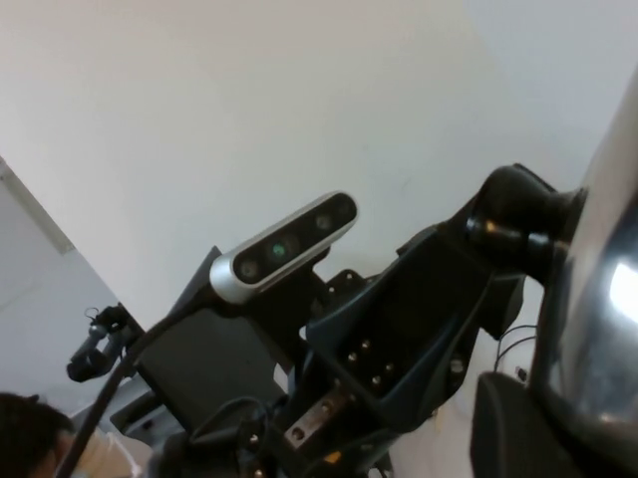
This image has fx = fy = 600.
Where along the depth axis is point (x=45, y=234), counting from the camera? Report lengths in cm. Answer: I'd estimate 293.2 centimeters.
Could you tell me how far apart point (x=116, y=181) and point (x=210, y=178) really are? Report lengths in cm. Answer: About 14.3 centimeters apart.
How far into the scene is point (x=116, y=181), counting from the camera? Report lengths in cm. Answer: The camera is 93.1 centimeters from point (x=116, y=181).
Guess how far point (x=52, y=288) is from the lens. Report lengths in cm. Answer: Point (x=52, y=288) sits about 300.7 centimeters away.
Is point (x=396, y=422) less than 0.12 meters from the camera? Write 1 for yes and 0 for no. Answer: 0
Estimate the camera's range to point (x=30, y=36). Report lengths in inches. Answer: The depth is 33.9 inches.
